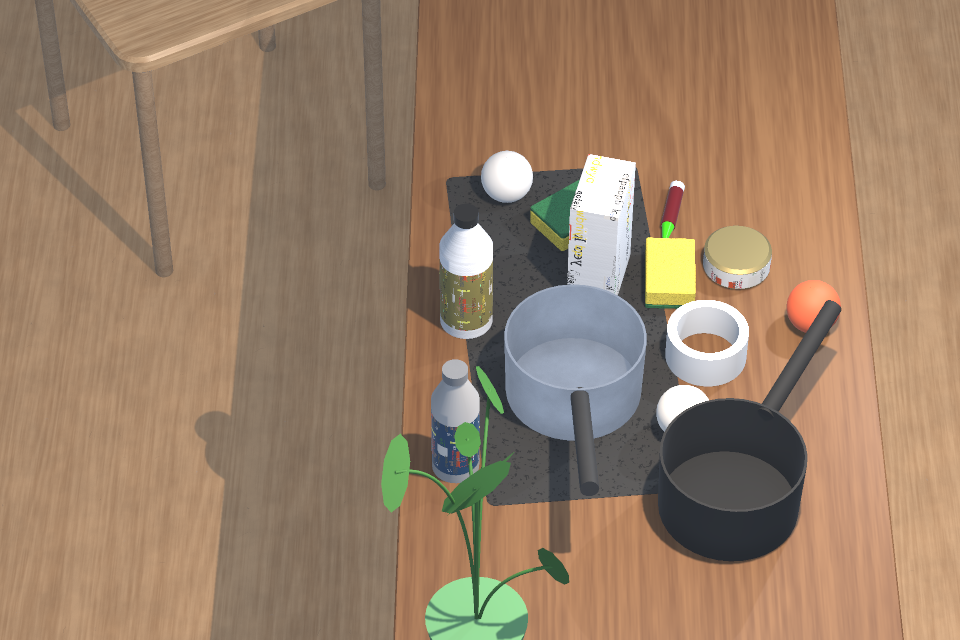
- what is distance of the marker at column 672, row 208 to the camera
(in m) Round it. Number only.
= 3.7
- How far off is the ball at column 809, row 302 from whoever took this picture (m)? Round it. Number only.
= 3.5
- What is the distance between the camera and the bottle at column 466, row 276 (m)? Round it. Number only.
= 3.5
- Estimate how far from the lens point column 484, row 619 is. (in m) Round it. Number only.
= 3.2
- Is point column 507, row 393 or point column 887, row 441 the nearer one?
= point column 507, row 393
